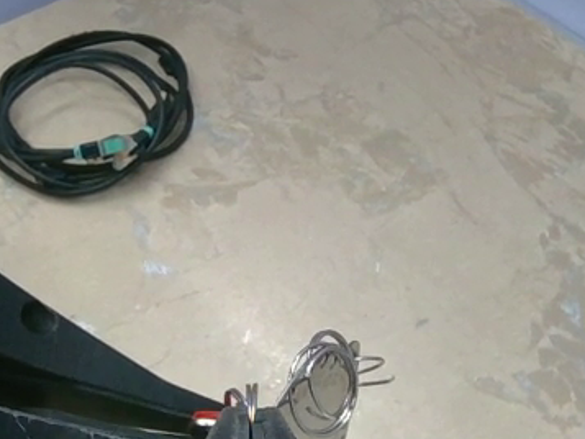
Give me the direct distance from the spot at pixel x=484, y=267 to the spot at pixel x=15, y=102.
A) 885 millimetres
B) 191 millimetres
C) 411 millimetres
C)
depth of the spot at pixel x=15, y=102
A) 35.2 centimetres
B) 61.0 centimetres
B)
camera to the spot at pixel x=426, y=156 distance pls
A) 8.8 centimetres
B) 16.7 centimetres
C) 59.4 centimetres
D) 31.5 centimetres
C)
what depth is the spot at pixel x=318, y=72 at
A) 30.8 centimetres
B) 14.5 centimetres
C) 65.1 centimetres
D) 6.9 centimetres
C)
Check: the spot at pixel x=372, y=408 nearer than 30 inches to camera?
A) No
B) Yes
B)
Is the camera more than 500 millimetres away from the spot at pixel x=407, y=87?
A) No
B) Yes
B)
